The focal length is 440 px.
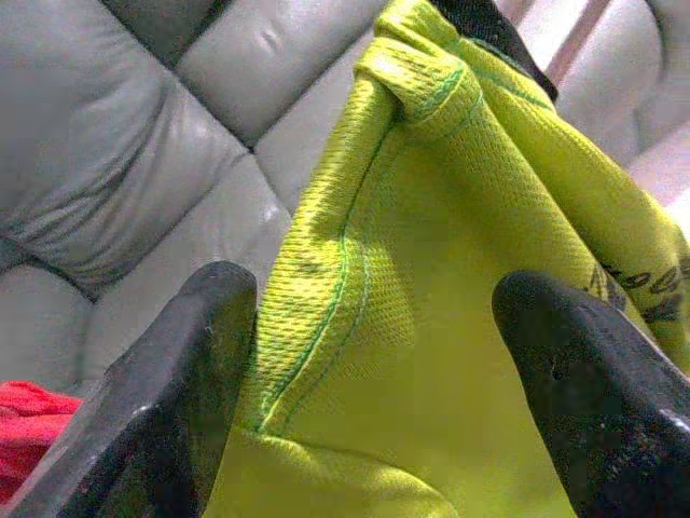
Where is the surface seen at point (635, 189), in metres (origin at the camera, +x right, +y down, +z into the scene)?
(0.084, -0.020, 0.128)

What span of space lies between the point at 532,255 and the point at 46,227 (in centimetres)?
104.8

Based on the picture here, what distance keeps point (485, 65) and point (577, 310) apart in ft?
0.21

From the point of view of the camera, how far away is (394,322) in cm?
10.5

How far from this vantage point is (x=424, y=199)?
0.11 metres

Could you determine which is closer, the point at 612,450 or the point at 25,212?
the point at 612,450

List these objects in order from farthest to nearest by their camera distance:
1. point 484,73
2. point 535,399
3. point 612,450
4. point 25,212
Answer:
point 25,212 > point 484,73 > point 535,399 > point 612,450

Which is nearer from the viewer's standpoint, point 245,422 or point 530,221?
point 245,422

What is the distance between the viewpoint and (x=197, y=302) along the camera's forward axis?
77 mm

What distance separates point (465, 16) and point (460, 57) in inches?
0.45

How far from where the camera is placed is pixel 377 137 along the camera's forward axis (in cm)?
9.5

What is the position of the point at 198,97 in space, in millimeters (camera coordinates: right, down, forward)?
(-329, -353, 969)

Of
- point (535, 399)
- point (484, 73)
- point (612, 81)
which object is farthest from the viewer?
point (612, 81)

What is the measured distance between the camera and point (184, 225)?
93.2 centimetres

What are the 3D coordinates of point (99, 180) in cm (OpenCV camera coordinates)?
(-51.2, -15.8, 90.2)

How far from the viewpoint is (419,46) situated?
0.09m

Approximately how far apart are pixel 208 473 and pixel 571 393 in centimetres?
6.1

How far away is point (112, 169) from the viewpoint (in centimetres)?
90.4

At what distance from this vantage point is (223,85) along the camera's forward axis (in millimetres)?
945

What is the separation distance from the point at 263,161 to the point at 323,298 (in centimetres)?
86.2

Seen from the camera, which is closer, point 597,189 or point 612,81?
point 597,189

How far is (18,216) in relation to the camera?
0.91m
